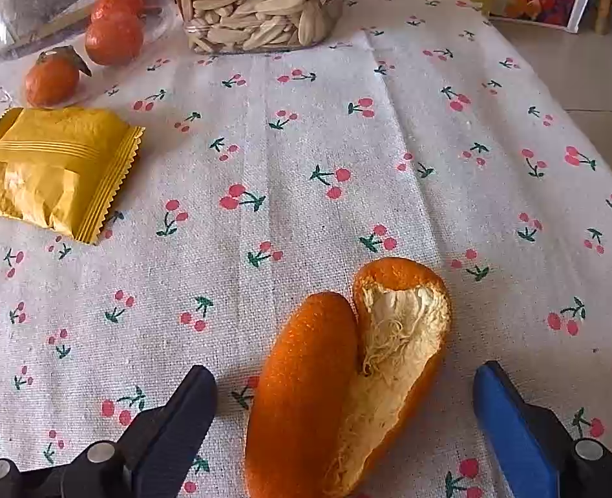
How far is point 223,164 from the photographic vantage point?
6.53 inches

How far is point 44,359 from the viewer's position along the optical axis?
5.17 inches

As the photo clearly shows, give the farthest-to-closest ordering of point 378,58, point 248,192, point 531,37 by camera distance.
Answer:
point 531,37, point 378,58, point 248,192

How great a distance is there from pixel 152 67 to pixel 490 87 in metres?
0.19

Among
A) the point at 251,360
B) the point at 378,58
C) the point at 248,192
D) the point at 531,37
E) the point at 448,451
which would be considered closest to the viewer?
the point at 448,451

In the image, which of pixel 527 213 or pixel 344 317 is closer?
pixel 344 317

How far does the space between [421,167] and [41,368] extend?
174 millimetres

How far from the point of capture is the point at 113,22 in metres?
0.20

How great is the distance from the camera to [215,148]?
17.2 cm

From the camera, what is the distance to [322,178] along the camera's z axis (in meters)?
0.15

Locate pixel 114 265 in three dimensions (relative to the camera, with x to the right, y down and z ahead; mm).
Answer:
(-78, 6, 149)

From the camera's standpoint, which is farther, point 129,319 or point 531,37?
point 531,37

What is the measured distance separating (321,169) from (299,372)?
0.09 metres

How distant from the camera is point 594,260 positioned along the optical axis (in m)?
0.13

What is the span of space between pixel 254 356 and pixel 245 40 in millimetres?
172

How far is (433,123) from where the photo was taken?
164 millimetres

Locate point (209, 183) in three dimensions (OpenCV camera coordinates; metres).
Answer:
(-0.040, -0.027, 0.162)

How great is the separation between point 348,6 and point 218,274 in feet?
0.64

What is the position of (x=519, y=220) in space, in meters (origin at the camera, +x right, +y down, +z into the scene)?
(0.082, -0.012, 0.138)

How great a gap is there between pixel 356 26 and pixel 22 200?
0.21 meters

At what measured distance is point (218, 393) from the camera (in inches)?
4.71

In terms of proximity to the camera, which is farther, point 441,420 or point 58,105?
point 58,105

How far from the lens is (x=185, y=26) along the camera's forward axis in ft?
0.66
